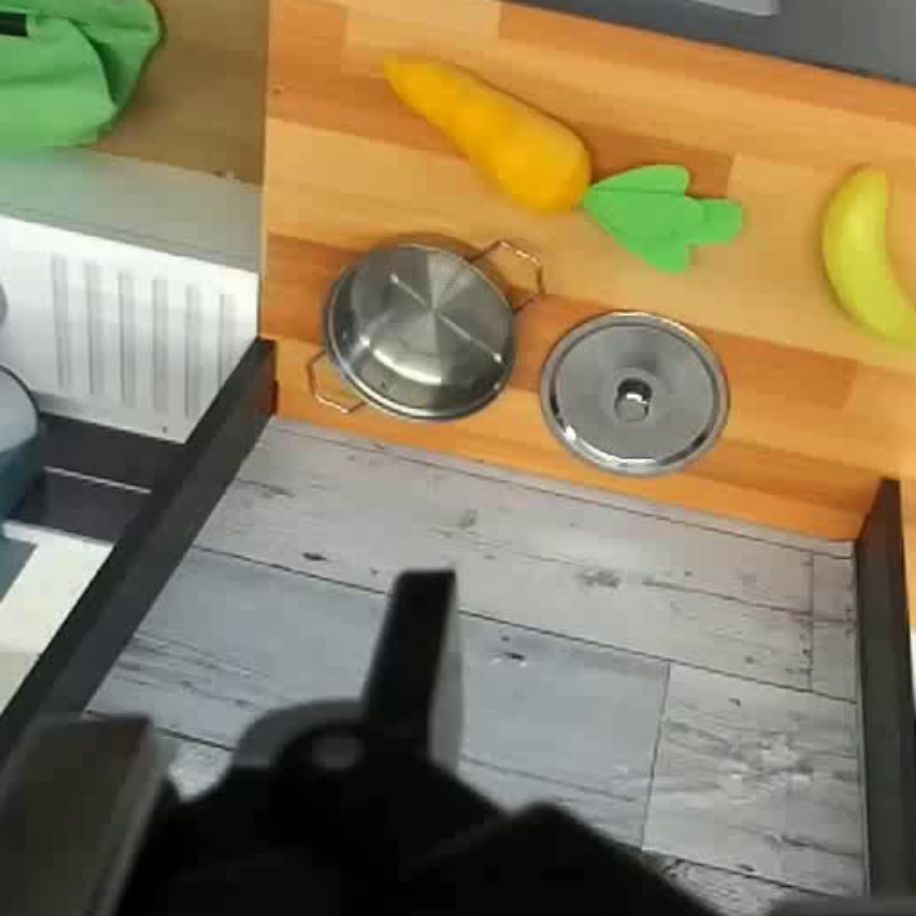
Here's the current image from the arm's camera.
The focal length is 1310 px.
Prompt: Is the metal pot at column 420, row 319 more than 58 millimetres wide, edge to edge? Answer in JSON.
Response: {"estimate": true}

